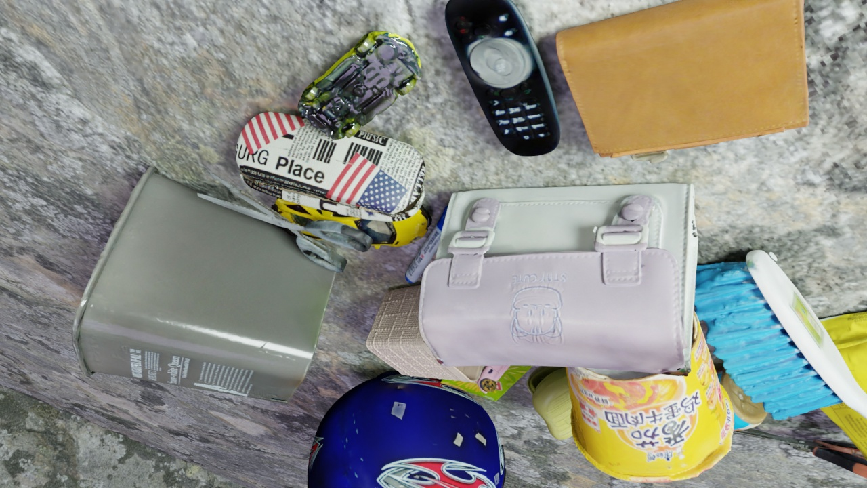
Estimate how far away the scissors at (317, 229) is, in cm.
58.4
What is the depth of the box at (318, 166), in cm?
51.5
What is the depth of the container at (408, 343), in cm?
70.6
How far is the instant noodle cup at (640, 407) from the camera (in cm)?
52.4
